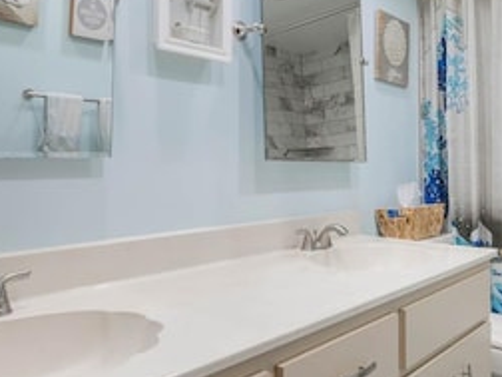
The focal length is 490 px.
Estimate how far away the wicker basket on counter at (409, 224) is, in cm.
208.6
